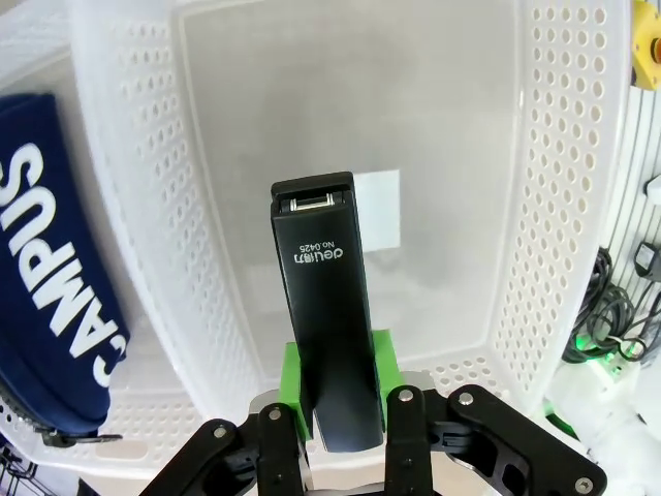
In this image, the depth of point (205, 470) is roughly 3.3 in.
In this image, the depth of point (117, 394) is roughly 10.8 in.
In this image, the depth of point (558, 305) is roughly 7.6 in.
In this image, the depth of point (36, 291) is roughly 6.0 in.
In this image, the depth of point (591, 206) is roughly 6.1 in.
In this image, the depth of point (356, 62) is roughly 6.8 in.
